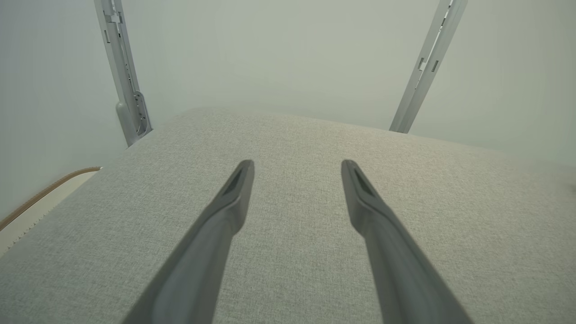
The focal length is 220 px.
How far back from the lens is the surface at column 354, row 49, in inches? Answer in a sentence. Seen from the camera, the surface at column 354, row 49 lies at a depth of 26.6 in.
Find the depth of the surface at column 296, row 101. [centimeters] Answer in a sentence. In this image, the depth of the surface at column 296, row 101 is roughly 78.5 cm.
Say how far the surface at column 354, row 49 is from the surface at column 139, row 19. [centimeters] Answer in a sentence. The 3D distance between the surface at column 354, row 49 and the surface at column 139, row 19 comes to 68.9 cm.
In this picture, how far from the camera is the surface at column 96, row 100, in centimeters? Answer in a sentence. Seen from the camera, the surface at column 96, row 100 lies at a depth of 61.8 cm.
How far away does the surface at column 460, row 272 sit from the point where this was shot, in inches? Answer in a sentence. The z-distance from the camera to the surface at column 460, row 272 is 8.7 in.
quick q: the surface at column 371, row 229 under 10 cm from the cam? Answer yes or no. Yes.
